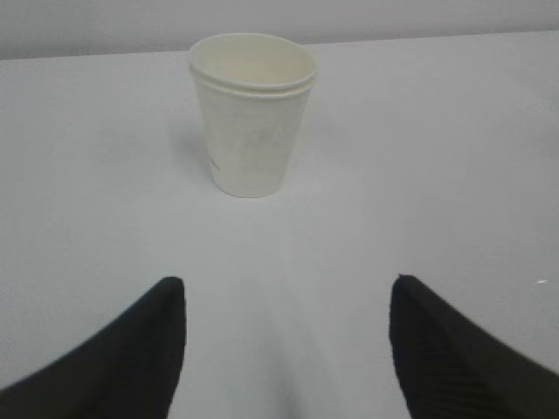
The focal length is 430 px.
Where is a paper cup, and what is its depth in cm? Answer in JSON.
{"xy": [251, 114], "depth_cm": 24.3}
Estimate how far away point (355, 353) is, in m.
0.212
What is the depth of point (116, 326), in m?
0.090
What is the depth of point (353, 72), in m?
0.455
